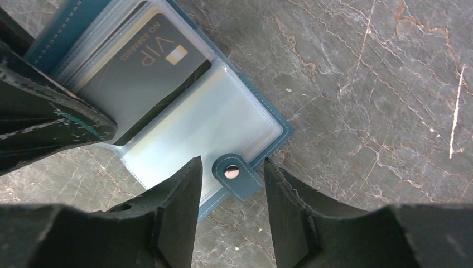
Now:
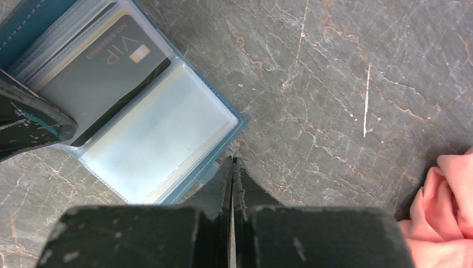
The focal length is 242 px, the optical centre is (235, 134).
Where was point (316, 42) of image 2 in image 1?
[386, 40]
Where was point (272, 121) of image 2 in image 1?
[324, 132]
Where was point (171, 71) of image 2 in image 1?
[212, 73]
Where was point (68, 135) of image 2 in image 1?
[108, 135]
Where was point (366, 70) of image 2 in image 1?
[458, 73]
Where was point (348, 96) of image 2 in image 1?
[429, 106]
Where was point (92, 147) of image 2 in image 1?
[133, 147]
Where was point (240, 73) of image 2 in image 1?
[288, 76]
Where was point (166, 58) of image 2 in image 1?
[206, 60]
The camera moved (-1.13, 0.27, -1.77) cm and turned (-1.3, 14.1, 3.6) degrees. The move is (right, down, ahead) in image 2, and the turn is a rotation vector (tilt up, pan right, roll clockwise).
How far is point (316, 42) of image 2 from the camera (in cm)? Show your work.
Same point in image 1: (386, 40)
Lens distortion: small
Without the rotation = (386, 40) rotated by (1.3, -14.1, -3.6) degrees = (308, 37)
Parallax in x = 308 - 316 = -8 px, too small to triangulate
Estimated depth ≈ 20.5 cm
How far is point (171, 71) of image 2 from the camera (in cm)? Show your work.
Same point in image 1: (212, 73)
Lens distortion: small
Without the rotation = (212, 73) rotated by (1.3, -14.1, -3.6) degrees = (145, 67)
Parallax in x = 145 - 171 = -26 px
Pixels from centre = 145 - 235 = -90 px
Depth = (focal length × move right - pixels from centre × move ahead) / parallax = (242 × (-1.13) - (-90) × (-1.77)) / (-26) = (-273.46 - 159.3) / (-26) = -432.76 / (-26) = 16.6 cm
